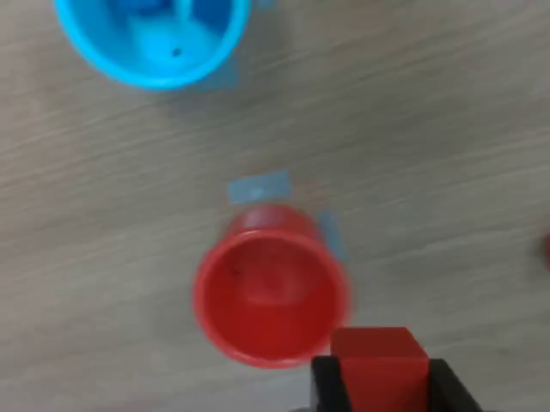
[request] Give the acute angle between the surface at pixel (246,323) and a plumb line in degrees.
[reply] 3
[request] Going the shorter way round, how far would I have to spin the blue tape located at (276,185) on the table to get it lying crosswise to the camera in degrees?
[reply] 10
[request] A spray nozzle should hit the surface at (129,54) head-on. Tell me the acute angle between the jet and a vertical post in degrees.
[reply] 86
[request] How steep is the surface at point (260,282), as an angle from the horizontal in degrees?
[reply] 5
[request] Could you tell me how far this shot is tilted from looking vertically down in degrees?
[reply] 18
